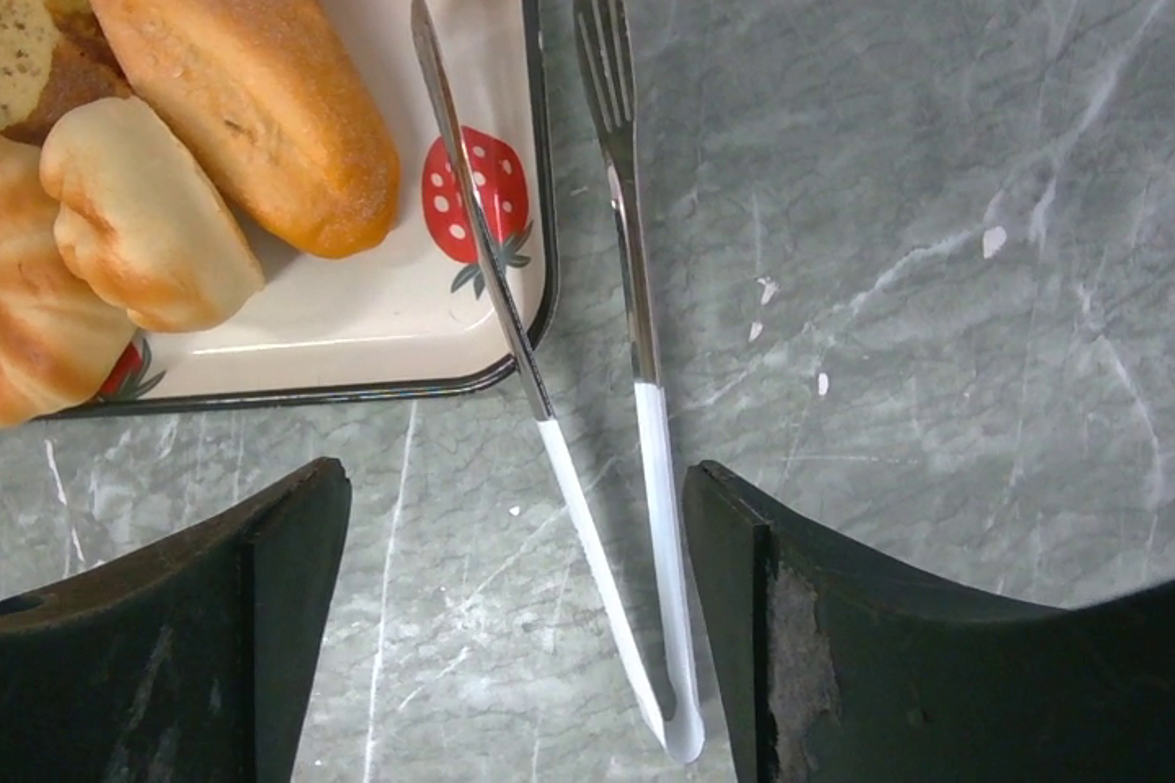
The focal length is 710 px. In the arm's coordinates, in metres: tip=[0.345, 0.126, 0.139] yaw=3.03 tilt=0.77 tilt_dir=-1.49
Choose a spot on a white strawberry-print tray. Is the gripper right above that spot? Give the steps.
White strawberry-print tray: pixel (364, 327)
Spot straight below the gripper: (591, 396)
Gap right in the image ≈ -0.092 m
Gap up in the image ≈ 0.027 m
Image right, in the arm's axes = (cos(yaw), sin(yaw)) = (cos(3.03), sin(3.03)) = (-0.994, 0.111)
Image up, in the arm's axes = (-sin(yaw), cos(yaw)) = (-0.111, -0.994)
Move = gap right × image right + gap up × image up = -0.092 × (-0.994, 0.111) + 0.027 × (-0.111, -0.994) = (0.088, -0.037) m
Target = tip + move = (0.345, 0.126) + (0.088, -0.037) = (0.433, 0.089) m
Distance to move = √(0.088² + (-0.037)²) = 0.095 m
Lined up (within 0.02 m)? 0.095 ≥ 0.02, so no
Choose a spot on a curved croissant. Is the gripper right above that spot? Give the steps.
Curved croissant: pixel (61, 333)
Spot straight below the gripper: (591, 396)
Gap right in the image ≈ -0.195 m
Gap up in the image ≈ 0.025 m
Image right, in the arm's axes = (cos(yaw), sin(yaw)) = (cos(3.03), sin(3.03)) = (-0.994, 0.111)
Image up, in the arm's axes = (-sin(yaw), cos(yaw)) = (-0.111, -0.994)
Move = gap right × image right + gap up × image up = -0.195 × (-0.994, 0.111) + 0.025 × (-0.111, -0.994) = (0.191, -0.046) m
Target = tip + move = (0.345, 0.126) + (0.191, -0.046) = (0.536, 0.080) m
Distance to move = √(0.191² + (-0.046)²) = 0.196 m
Lined up (within 0.02 m)? 0.196 ≥ 0.02, so no
